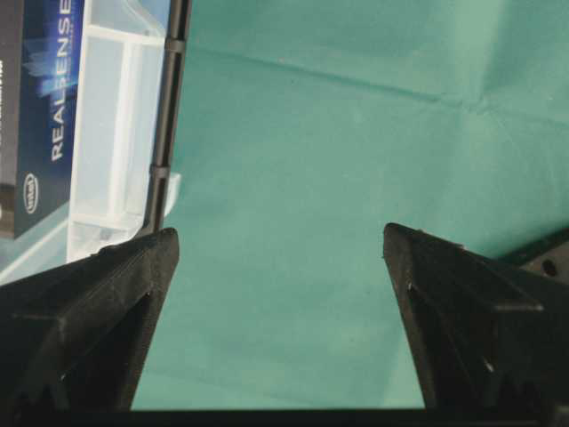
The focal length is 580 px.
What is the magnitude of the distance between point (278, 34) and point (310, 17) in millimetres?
22

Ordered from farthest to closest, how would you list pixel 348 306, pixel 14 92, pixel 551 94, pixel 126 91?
pixel 348 306 → pixel 551 94 → pixel 14 92 → pixel 126 91

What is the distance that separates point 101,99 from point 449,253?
0.141 m

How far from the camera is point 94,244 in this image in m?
0.235

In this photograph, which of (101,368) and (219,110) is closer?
(101,368)

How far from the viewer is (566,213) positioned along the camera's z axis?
0.387 meters

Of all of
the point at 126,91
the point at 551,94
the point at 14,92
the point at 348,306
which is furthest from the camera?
the point at 348,306

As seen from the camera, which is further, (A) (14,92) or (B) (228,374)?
(B) (228,374)

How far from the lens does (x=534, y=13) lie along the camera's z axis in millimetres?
347

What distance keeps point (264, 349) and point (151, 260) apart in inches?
12.17

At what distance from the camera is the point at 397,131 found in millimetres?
376

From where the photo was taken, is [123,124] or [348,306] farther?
[348,306]

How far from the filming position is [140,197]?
23.9cm

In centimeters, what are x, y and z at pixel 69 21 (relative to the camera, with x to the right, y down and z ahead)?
(-10.5, -9.9, 28.6)

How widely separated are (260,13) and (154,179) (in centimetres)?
13.9

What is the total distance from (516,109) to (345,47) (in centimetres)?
11.6

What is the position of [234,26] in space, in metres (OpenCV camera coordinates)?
(-0.029, -0.122, 0.361)

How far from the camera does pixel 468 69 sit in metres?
0.361

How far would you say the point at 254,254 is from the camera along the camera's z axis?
16.20 inches

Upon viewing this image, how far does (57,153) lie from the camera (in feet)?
1.035

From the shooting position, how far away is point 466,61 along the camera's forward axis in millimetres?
359

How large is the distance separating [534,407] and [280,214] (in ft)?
1.055

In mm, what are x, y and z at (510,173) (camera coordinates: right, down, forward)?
(151, -32, 381)
